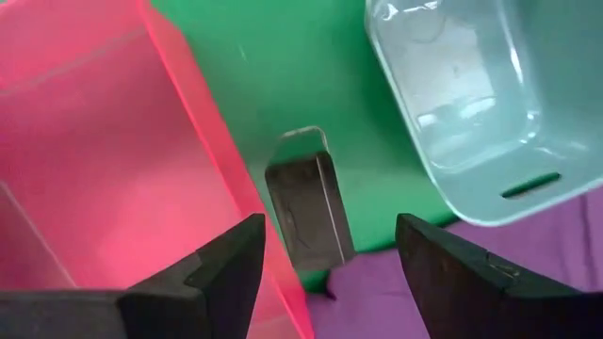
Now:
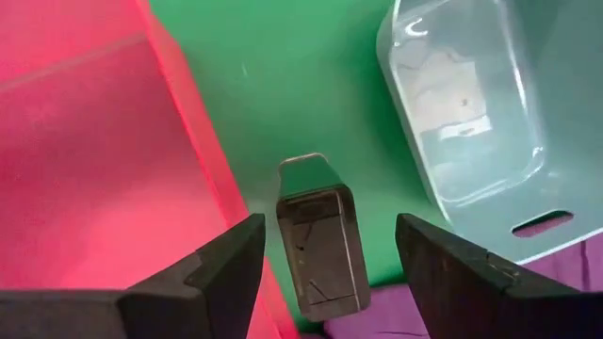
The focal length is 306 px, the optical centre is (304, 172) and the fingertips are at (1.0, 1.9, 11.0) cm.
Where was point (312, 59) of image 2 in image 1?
[305, 38]
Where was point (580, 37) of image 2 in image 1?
out of view
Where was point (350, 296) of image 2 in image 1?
[336, 251]
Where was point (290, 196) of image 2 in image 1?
[276, 163]
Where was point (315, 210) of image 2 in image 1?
[299, 176]
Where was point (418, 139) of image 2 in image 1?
[408, 110]
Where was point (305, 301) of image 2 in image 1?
[295, 255]
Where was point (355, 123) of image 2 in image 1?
[349, 98]
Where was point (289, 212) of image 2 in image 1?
[276, 178]
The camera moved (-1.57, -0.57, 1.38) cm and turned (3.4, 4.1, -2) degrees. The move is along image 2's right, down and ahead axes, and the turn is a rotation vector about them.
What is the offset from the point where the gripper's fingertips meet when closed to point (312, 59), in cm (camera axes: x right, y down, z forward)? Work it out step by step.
In image 1: (305, 38)
Lens distortion: small
Without the rotation = (305, 38) rotated by (-3.4, -4.1, 2) degrees = (288, 59)
Parallax in x = 288 - 312 = -24 px
Pixels from centre = 288 - 304 = -16 px
Depth = (focal length × move right - pixels from centre × move ahead) / parallax = (306 × (-1.57) - (-16) × 1.38) / (-24) = (-480.42 - (-22.08)) / (-24) = -458.34 / (-24) = 19.1 cm
Right of the camera = (x - centre x) × depth / focal length = (312 - 304) × 19.1 / 306 = 0.5 cm
Down from the camera = (y - centre y) × depth / focal length = (59 - 172) × 19.1 / 306 = -7.1 cm
Offset = (right, down, depth) - fingertips = (0.5, -7.1, 19.1) - (1.0, 1.9, 11.0) = (-0.5, -9.0, 8.1) cm
Is that point where the fingertips would close? no
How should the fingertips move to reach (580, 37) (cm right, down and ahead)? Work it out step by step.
In image 1: out of view, so can't triangulate
Estimated depth ≈ 15.5 cm
Right of the camera ≈ 14.2 cm
Down from the camera ≈ -6.9 cm
Offset = (right, down, depth) - fingertips = (14.2, -6.9, 15.5) - (1.0, 1.9, 11.0) = (13.2, -8.8, 4.5) cm
Is that point where the fingertips would close? no
